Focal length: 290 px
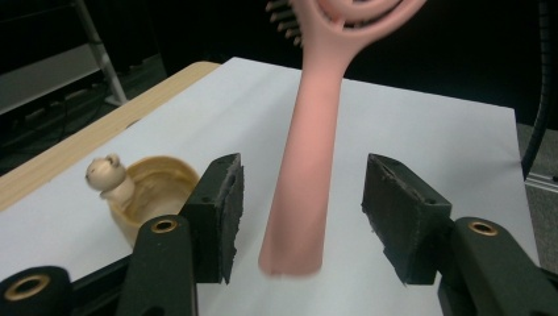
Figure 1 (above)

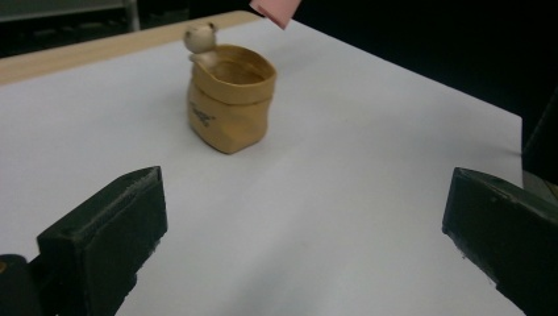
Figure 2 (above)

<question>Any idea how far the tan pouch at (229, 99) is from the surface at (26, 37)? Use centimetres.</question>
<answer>roughly 203.1 cm</answer>
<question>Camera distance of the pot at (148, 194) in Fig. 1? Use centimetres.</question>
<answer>roughly 26.3 cm</answer>
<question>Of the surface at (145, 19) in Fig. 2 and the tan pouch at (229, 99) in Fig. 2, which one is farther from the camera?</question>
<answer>the surface at (145, 19) in Fig. 2</answer>
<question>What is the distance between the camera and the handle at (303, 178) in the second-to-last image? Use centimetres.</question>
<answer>roughly 11.8 cm</answer>
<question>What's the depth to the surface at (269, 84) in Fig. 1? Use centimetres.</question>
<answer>roughly 50.0 cm</answer>
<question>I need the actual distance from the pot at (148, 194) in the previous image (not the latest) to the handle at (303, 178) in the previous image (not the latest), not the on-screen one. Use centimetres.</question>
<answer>roughly 19.7 cm</answer>
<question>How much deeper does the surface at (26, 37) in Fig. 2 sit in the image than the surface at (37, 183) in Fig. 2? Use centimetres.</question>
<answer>roughly 137.7 cm</answer>
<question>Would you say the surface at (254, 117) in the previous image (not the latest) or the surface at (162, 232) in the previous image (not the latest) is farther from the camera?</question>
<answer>the surface at (254, 117) in the previous image (not the latest)</answer>
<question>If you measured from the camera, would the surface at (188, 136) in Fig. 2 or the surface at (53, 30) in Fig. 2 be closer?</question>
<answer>the surface at (188, 136) in Fig. 2</answer>
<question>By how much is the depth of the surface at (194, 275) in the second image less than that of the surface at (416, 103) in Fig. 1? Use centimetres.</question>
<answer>25.1 cm</answer>
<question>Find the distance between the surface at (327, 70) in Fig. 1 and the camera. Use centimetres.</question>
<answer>roughly 12.0 cm</answer>
